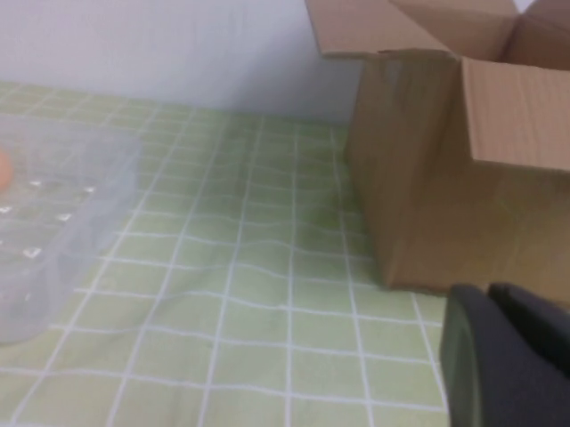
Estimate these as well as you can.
Query: depth from camera for the point at column 146, row 130
Result: approximately 67.1 cm
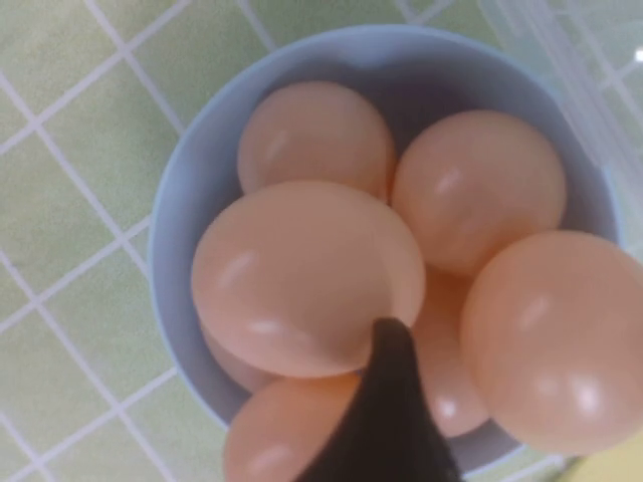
Query: depth from camera for the point at column 575, row 243
Result: approximately 13.0 cm
